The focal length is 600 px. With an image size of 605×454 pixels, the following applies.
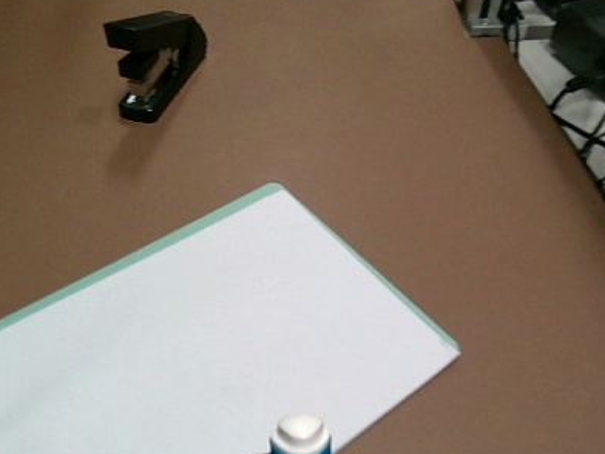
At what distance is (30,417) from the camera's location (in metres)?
0.375

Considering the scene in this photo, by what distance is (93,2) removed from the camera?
74.8cm

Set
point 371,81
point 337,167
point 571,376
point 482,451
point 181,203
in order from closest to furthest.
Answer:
point 482,451
point 571,376
point 181,203
point 337,167
point 371,81

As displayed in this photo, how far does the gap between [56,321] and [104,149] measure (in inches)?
7.51

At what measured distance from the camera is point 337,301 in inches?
17.29

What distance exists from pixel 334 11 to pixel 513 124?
27.5 cm

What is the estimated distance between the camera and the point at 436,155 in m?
0.561

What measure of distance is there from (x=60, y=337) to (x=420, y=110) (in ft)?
1.298

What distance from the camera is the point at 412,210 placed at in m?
0.509

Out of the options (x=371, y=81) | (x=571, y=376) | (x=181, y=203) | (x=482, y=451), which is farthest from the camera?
(x=371, y=81)

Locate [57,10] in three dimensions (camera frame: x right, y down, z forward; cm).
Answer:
(-28.2, -25.0, 73.4)

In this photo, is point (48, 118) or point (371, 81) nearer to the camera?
point (48, 118)

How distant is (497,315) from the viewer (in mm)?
432

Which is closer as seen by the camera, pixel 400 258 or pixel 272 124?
pixel 400 258

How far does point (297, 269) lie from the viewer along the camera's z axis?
1.512 feet

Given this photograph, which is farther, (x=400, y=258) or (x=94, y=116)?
(x=94, y=116)

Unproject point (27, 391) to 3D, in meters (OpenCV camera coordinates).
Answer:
(-0.177, 0.106, 0.388)

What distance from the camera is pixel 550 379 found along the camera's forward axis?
1.297ft

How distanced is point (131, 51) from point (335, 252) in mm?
272

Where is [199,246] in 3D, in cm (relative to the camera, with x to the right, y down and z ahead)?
(-8.0, 1.6, 47.8)

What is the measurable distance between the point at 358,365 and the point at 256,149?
245 millimetres

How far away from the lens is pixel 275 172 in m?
0.541

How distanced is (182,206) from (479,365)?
27.1 cm
